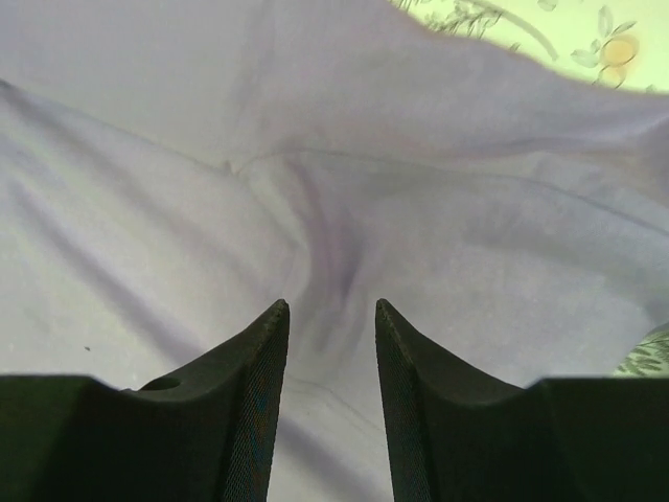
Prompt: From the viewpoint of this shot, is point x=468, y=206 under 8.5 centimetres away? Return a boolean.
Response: False

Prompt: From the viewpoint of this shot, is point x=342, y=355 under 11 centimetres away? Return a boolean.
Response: False

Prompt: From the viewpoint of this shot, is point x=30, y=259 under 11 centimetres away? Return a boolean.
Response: False

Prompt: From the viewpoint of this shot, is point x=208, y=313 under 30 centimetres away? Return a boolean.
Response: True

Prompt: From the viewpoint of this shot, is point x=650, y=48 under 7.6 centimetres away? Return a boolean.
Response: False

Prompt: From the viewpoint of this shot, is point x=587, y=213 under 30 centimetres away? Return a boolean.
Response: True

